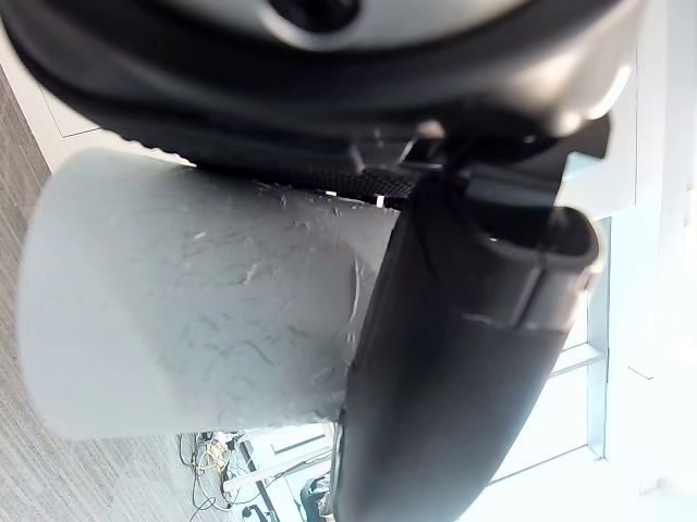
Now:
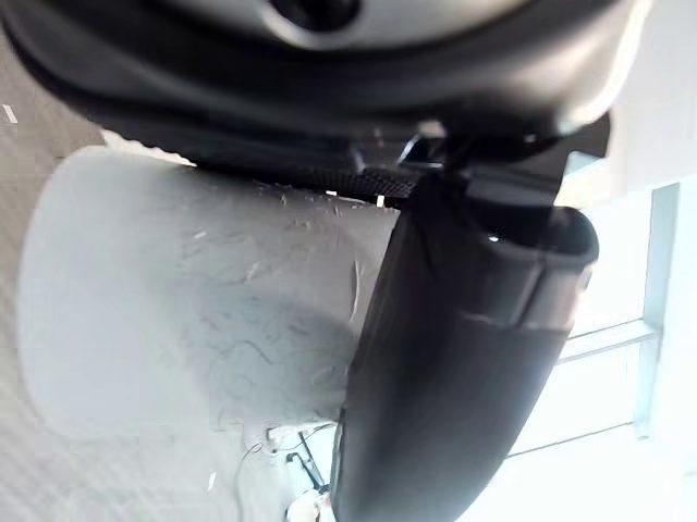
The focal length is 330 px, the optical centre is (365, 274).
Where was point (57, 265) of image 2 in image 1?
moved
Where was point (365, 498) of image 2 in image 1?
on the gripper
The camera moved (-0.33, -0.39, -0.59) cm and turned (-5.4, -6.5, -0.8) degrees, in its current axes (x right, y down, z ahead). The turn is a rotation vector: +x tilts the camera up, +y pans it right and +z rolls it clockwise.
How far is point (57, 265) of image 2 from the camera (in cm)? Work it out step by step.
Match in image 1: it moved, so can't triangulate
Depth by eye ≈ 7.4 cm
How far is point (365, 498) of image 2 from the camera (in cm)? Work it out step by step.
Match in image 1: it moves with the camera, so can't triangulate
Depth by eye ≈ 7.7 cm
